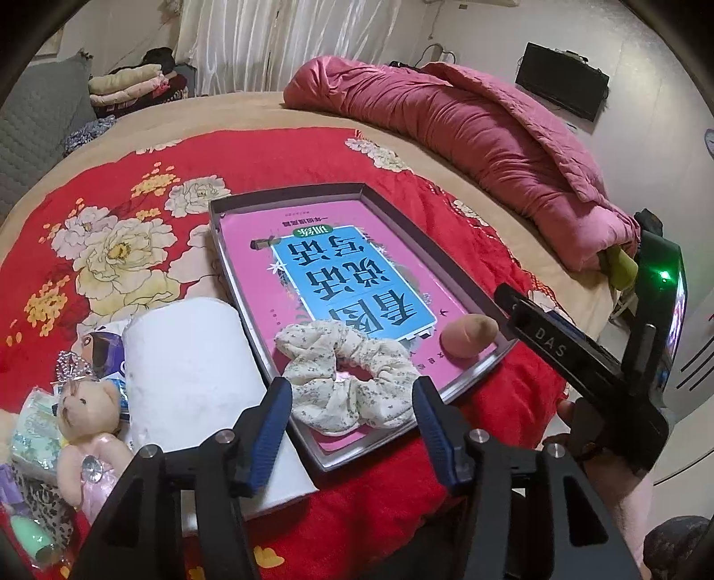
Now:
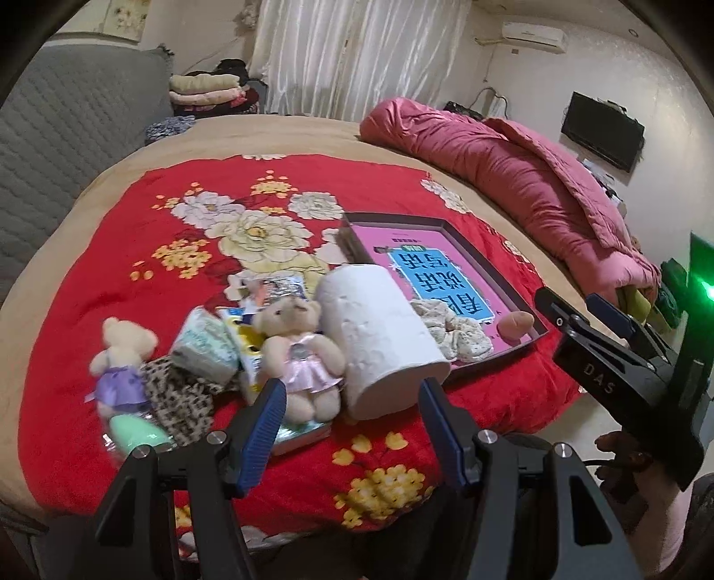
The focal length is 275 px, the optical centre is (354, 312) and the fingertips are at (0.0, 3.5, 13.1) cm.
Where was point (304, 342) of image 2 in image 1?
[95, 454]
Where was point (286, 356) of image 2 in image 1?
[79, 476]
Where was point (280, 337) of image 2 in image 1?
[72, 447]
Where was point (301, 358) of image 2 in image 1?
[94, 478]
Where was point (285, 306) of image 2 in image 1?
[65, 403]
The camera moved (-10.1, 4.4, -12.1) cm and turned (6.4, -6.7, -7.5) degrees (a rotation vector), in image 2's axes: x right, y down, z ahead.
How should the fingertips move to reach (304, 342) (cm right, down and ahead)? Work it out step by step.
Match in image 1: (95, 454)
Lens distortion: too large to triangulate
Depth by eye ≈ 21.0 cm
Right of the camera = (x - centre x) · depth / focal length = (304 - 354) · 21.0 / 275 = -3.8 cm
Down from the camera = (y - centre y) · depth / focal length = (342 - 312) · 21.0 / 275 = 2.3 cm
From the fingertips = (right, down, depth) - fingertips = (-3.8, 2.3, 21.0) - (0.0, 3.5, 13.1) = (-3.8, -1.2, 7.9) cm
Between the fingers? no
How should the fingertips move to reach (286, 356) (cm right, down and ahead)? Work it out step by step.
Match in image 1: (79, 476)
Lens distortion: too large to triangulate
Depth by eye ≈ 19.4 cm
Right of the camera ≈ -5.0 cm
Down from the camera ≈ 3.2 cm
From the fingertips = (right, down, depth) - fingertips = (-5.0, 3.2, 19.4) - (0.0, 3.5, 13.1) = (-5.0, -0.3, 6.3) cm
Between the fingers? no
